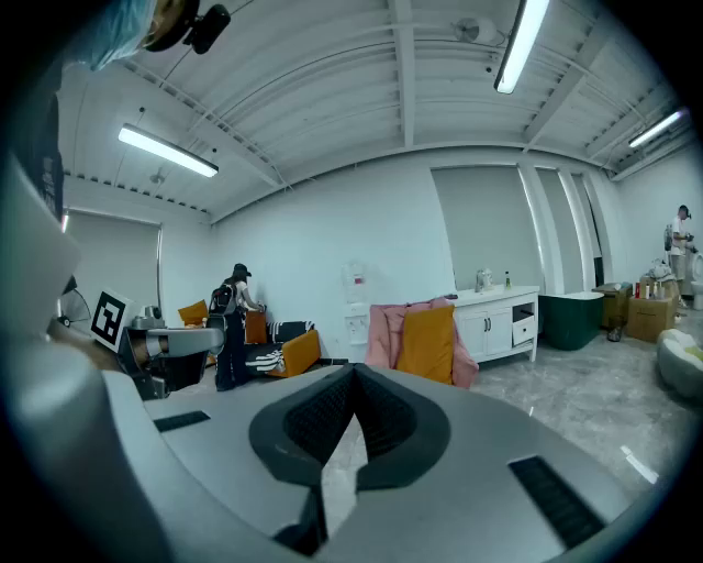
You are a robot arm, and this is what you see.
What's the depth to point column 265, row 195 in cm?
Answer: About 238cm
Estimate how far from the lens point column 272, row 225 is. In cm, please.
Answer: About 244cm
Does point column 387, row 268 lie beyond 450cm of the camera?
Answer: No
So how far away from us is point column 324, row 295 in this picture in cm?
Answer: About 220cm
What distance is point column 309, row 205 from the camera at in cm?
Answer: About 228cm
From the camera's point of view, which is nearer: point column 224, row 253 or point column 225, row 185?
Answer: Point column 225, row 185
